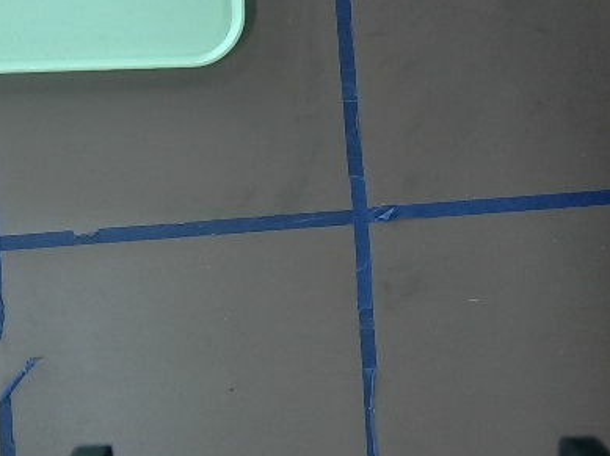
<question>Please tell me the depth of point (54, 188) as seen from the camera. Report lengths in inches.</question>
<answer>Around 18.7 in.</answer>
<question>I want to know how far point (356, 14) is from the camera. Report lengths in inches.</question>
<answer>Around 18.9 in.</answer>
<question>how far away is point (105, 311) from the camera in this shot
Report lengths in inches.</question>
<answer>Around 18.9 in.</answer>
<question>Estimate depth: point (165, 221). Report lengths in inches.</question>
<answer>Around 18.9 in.</answer>
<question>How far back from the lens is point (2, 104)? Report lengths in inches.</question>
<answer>Around 18.5 in.</answer>
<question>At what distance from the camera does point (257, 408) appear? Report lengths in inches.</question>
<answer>Around 19.3 in.</answer>
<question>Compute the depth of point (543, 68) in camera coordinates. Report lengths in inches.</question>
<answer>Around 19.2 in.</answer>
